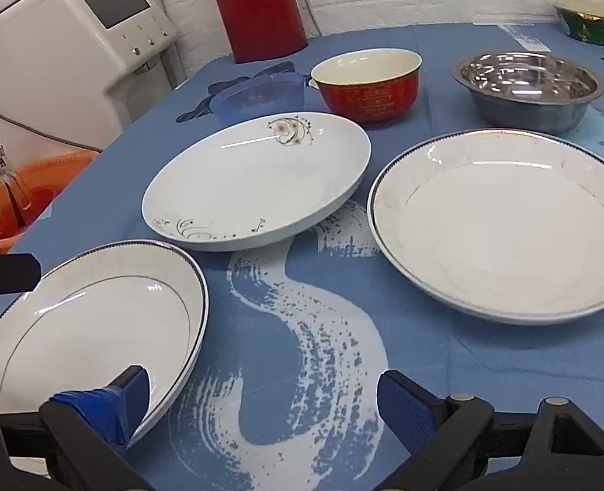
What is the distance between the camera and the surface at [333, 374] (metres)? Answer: Its depth is about 0.210 metres.
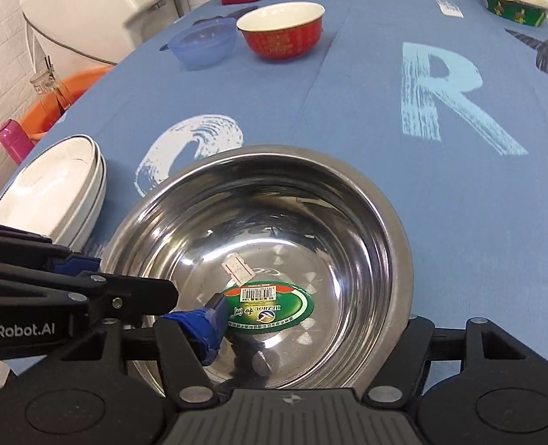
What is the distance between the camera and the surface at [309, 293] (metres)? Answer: Its depth is about 0.150 metres.
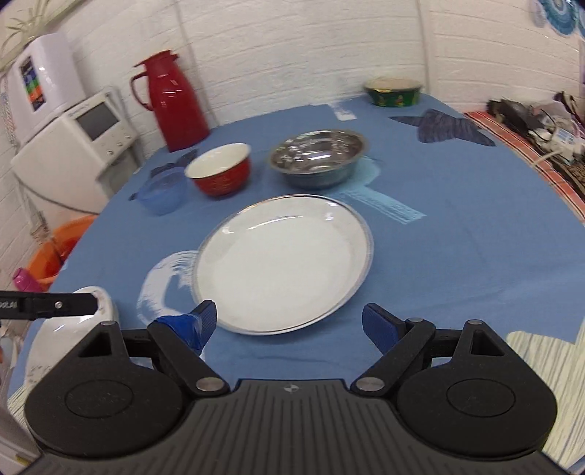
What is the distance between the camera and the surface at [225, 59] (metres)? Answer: Its depth is about 0.652 metres.
